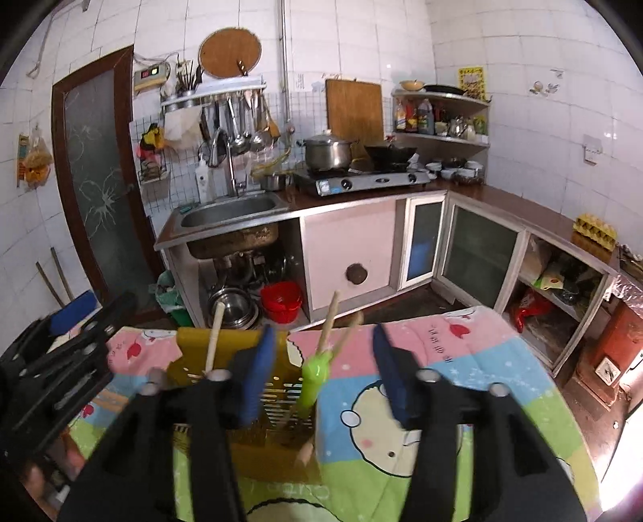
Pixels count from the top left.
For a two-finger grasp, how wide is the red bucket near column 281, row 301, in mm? about 214mm
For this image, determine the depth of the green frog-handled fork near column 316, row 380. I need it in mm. about 157mm
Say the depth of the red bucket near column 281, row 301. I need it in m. about 1.283m
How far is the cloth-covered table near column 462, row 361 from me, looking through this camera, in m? about 0.306m
